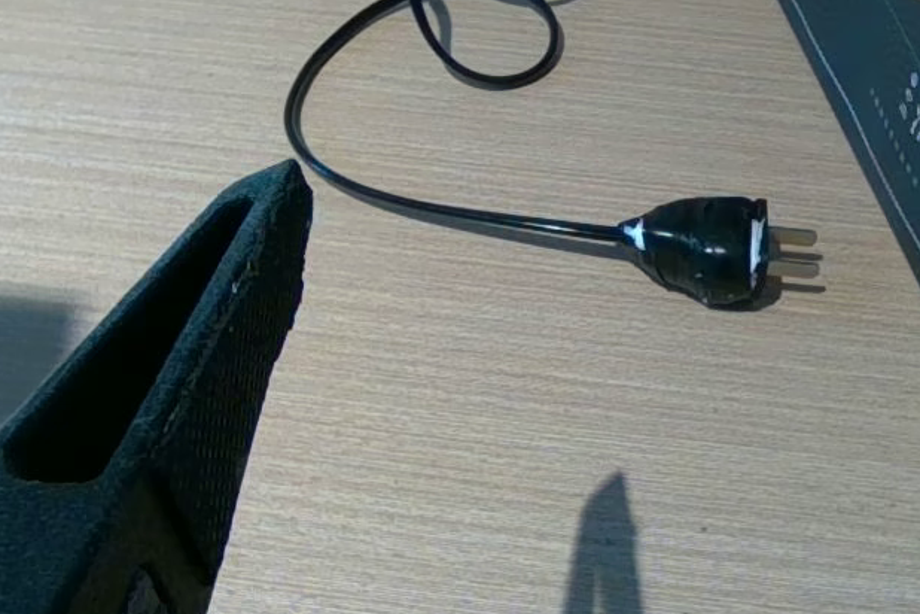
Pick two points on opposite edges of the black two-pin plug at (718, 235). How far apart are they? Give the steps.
Physical size ~ 3.4 cm
Endpoints: (718, 197), (718, 307)
Size in the image = 307 - 197 = 110 px
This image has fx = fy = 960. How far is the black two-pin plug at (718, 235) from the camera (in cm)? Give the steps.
Distance from the camera = focal length * physical size / size in the image = 960 * 3.4 / 110 = 29.7 cm
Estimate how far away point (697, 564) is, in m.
0.241
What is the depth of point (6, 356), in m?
0.269
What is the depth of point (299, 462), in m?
0.252
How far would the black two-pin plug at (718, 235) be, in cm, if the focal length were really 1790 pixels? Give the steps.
Distance from the camera = focal length * physical size / size in the image = 1790 * 3.4 / 110 = 55.3 cm
